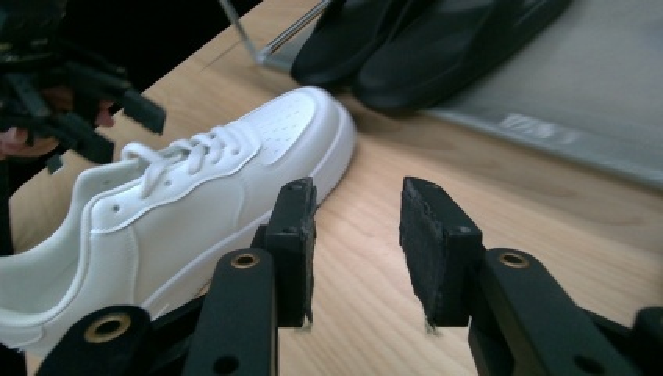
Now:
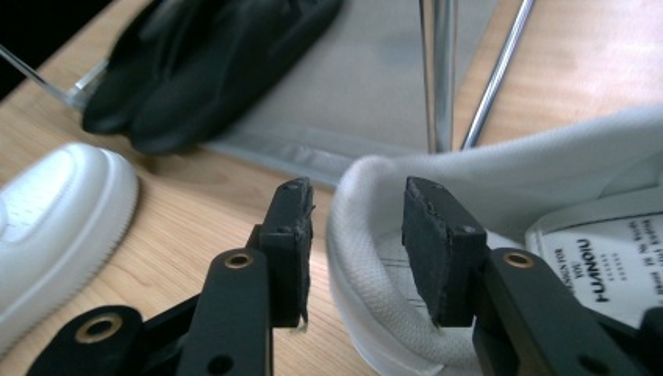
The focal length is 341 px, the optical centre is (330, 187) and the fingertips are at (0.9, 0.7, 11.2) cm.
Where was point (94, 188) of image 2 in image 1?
[330, 130]
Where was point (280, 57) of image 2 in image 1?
[520, 32]
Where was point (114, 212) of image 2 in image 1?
[339, 158]
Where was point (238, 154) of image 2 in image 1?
[471, 123]
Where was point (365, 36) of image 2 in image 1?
[618, 21]
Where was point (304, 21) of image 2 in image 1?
out of view
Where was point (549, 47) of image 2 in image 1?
out of view
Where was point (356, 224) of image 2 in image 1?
out of view
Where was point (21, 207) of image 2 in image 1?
[270, 135]
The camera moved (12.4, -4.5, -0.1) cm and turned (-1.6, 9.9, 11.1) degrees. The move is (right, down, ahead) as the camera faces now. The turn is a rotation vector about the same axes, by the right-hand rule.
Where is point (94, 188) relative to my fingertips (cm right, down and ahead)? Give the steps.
In image 1: (330, 130)
Lens distortion: small
Without the rotation = (330, 130) rotated by (1.6, -9.9, -11.1) degrees = (258, 126)
Disparity in x = 258 − 94 = 164 px
Pixels from centre = 258 − 330 = -72 px
Depth = (focal length × move right − pixels from centre × move ahead) ÷ disparity = (341 × 12.4 − (-72) × (-0.1)) ÷ 164 = (4228.4 − 7.2) ÷ 164 = 4221.2 ÷ 164 = 25.7 cm
Right of the camera ≈ -18.0 cm
Down from the camera ≈ 0.1 cm
Offset = (right, down, depth) − fingertips = (-18.0, 0.1, 25.7) − (0.9, 0.7, 11.2) = (-18.9, -0.6, 14.5) cm
If I closed now, would that point be between the fingertips? no
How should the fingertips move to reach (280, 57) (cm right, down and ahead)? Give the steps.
In image 1: (520, 32)
Lens distortion: small
Without the rotation = (520, 32) rotated by (1.6, -9.9, -11.1) degrees = (420, 5)
Disparity in x = 420 − 280 = 140 px
Pixels from centre = 420 − 330 = 90 px
Depth = (focal length × move right − pixels from centre × move ahead) ÷ disparity = (341 × 12.4 − 90 × (-0.1)) ÷ 140 = (4228.4 − (-9)) ÷ 140 = 4237.4 ÷ 140 = 30.3 cm
Right of the camera = (x − centre x) × depth ÷ focal length = (280 − 330) × 30.3 ÷ 341 = -4.4 cm
Down from the camera = (y − centre y) × depth ÷ focal length = (57 − 187) × 30.3 ÷ 341 = -11.6 cm
Offset = (right, down, depth) − fingertips = (-4.4, -11.6, 30.3) − (0.9, 0.7, 11.2) = (-5.3, -12.3, 19.1) cm
If I closed now, would that point be between the fingertips? no
